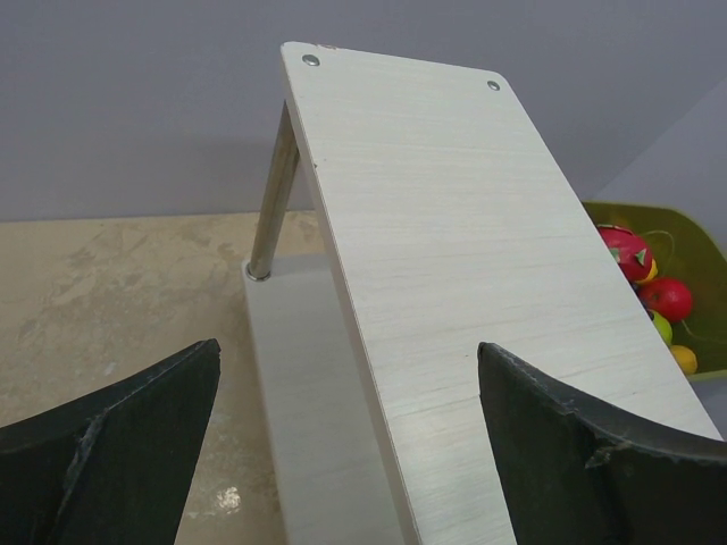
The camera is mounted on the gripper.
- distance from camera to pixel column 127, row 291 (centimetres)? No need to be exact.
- Roughly 53cm
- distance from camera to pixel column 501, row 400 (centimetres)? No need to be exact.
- Roughly 12cm
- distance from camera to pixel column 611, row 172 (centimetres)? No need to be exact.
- Roughly 88cm
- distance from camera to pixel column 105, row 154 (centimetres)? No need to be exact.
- Roughly 50cm
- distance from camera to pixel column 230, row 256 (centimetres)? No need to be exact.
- Roughly 60cm
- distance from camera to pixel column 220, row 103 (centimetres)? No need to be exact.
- Roughly 49cm
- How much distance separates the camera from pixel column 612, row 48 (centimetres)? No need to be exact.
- Roughly 59cm
